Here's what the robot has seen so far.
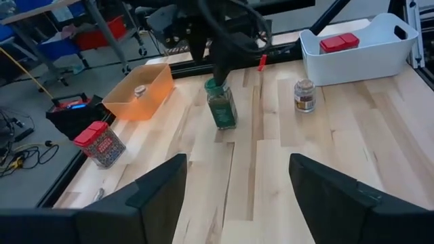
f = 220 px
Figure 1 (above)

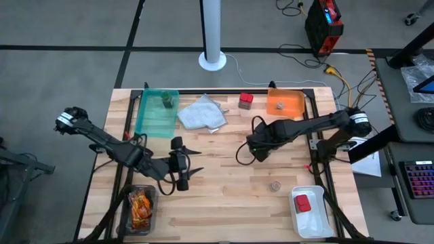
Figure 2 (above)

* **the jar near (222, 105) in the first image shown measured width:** 50 mm
